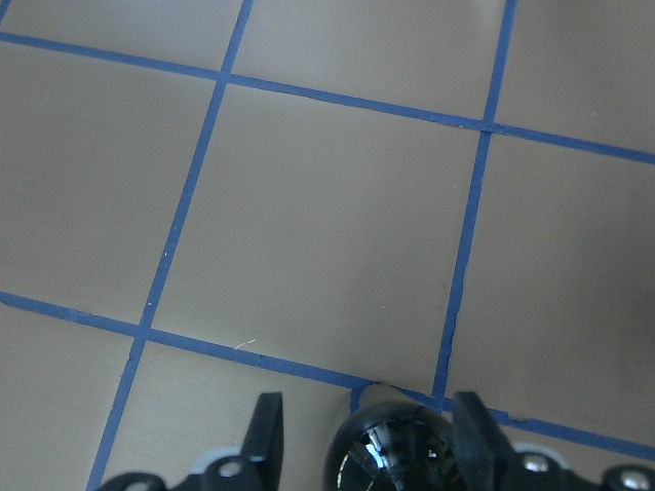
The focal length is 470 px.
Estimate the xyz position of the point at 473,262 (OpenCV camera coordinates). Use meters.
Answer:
(0.121, 0.014, 0.392)

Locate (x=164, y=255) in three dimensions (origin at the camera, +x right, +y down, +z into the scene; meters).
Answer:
(-0.138, 0.008, 0.406)

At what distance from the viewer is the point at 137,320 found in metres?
0.393

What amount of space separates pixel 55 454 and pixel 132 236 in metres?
0.181

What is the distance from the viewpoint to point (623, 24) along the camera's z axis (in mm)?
437

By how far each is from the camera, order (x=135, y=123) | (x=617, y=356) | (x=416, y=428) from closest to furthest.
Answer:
(x=416, y=428)
(x=617, y=356)
(x=135, y=123)

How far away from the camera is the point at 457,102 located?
16.79 inches

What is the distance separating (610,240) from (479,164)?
0.404ft

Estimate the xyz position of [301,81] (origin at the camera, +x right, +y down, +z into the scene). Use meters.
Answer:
(-0.024, -0.151, 0.439)

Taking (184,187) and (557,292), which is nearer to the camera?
(557,292)

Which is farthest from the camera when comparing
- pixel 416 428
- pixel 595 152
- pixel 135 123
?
pixel 135 123

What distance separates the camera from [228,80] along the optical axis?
0.443 meters

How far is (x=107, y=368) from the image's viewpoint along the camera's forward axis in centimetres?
38.5

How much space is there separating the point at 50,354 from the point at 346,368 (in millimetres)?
242

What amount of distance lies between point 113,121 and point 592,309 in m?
0.446

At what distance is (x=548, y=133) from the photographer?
1.363ft

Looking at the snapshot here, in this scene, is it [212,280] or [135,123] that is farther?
[135,123]

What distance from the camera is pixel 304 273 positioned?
0.396m

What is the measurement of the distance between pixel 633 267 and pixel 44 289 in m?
0.490

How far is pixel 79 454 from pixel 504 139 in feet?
1.428

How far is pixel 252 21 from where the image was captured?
0.457 meters

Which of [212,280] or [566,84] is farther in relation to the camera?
[566,84]

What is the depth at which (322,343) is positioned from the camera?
382 millimetres
